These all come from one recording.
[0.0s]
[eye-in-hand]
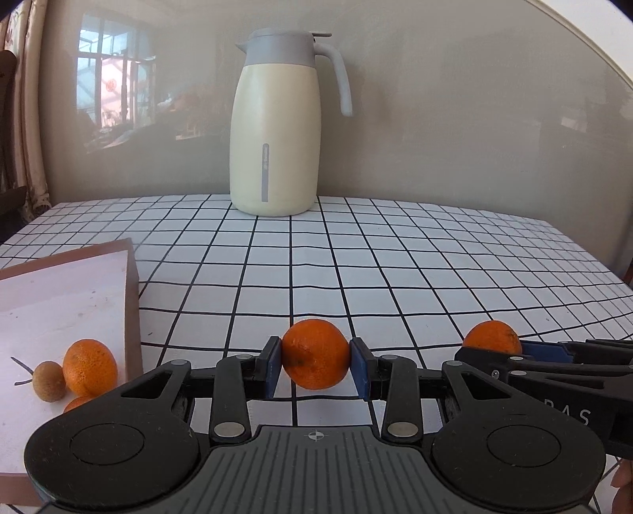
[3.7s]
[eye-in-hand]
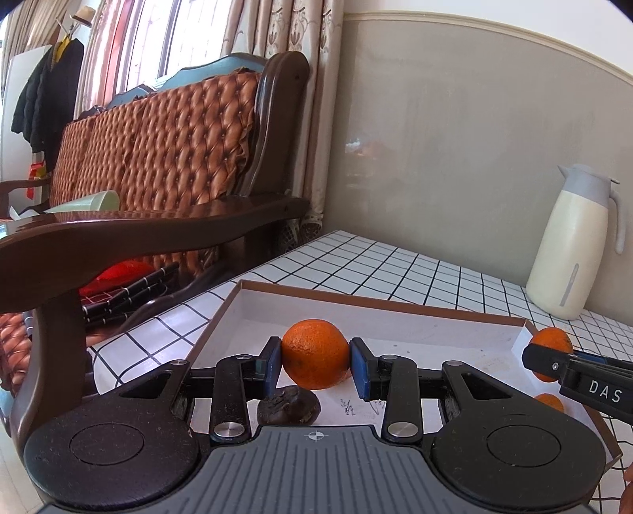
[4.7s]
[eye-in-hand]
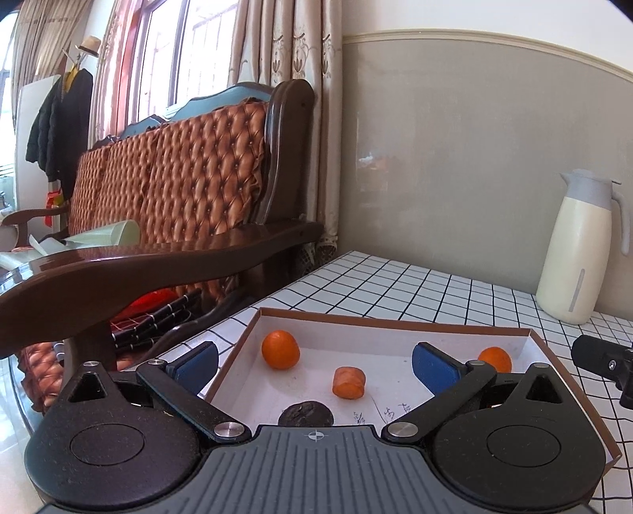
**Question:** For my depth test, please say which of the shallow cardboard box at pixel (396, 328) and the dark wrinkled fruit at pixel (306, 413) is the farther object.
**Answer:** The shallow cardboard box.

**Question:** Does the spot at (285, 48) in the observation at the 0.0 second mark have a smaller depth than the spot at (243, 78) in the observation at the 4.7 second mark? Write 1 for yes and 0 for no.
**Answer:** 1

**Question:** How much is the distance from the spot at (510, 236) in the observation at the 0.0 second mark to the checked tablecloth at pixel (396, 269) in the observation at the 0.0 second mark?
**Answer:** 11.5 inches.

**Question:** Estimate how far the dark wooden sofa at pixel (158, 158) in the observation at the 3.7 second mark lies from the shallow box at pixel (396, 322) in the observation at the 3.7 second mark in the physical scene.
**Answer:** 26.7 inches.

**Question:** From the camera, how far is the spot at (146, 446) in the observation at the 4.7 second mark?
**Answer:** 1.9 inches.

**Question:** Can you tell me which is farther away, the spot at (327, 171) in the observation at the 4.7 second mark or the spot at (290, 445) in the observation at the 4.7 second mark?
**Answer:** The spot at (327, 171) in the observation at the 4.7 second mark.

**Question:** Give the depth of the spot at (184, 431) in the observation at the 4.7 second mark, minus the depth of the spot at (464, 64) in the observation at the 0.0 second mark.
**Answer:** -13.7 inches.

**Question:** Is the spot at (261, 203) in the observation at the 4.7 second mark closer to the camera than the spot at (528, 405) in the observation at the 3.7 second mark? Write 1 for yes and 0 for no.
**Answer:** 0

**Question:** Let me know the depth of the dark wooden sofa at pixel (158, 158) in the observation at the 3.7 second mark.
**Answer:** 24.8 inches.

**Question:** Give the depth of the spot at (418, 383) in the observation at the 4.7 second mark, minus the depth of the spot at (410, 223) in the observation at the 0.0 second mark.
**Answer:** -6.1 inches.

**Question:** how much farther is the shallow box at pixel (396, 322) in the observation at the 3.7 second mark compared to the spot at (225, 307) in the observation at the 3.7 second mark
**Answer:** 1.6 inches.

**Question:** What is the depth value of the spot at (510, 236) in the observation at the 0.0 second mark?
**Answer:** 17.2 inches.

